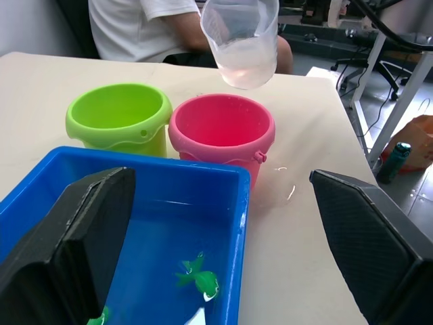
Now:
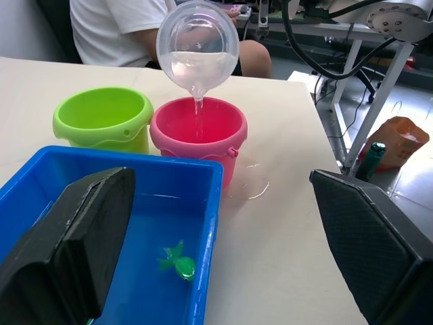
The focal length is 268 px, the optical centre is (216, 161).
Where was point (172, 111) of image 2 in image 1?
[192, 110]
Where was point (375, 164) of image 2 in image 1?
[398, 165]
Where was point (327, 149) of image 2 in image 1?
[359, 152]
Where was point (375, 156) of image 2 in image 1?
[399, 157]
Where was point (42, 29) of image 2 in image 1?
[59, 24]
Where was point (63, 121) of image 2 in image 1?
[77, 120]
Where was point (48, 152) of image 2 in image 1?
[60, 153]
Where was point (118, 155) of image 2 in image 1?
[135, 158]
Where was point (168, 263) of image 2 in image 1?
[188, 279]
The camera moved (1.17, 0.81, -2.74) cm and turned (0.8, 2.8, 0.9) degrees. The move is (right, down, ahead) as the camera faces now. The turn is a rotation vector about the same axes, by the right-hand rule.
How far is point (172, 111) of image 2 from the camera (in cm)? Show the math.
In image 1: (192, 110)
Lens distortion: small
Corrected for the turn = (192, 110) rotated by (-0.8, -2.8, -0.9) degrees = (178, 114)
Disparity in x = 178 - 172 = 6 px, too small to triangulate
Estimated depth ≈ 34.3 cm
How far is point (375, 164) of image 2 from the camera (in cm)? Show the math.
In image 1: (398, 165)
Lens distortion: small
Corrected for the turn = (398, 165) rotated by (-0.8, -2.8, -0.9) degrees = (380, 166)
Disparity in x = 380 - 375 = 5 px, too small to triangulate
Estimated depth ≈ 132.5 cm
